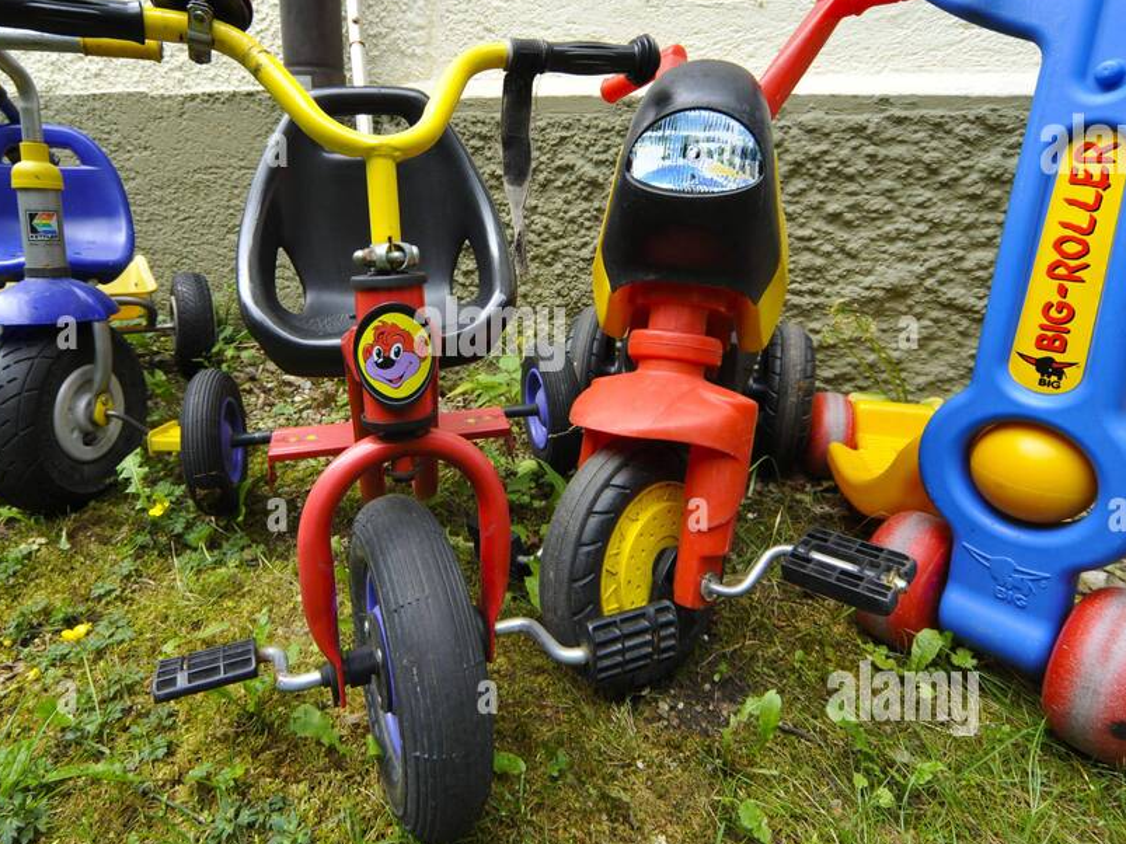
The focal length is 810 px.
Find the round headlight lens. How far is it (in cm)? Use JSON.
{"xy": [696, 154], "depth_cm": 50.4}
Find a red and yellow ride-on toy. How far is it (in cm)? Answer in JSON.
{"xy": [377, 359], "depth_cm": 45.1}
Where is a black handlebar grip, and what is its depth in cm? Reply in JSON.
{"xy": [32, 9], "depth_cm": 39.1}
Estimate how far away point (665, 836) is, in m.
0.456
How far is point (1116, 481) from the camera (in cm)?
48.4
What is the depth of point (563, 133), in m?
0.976
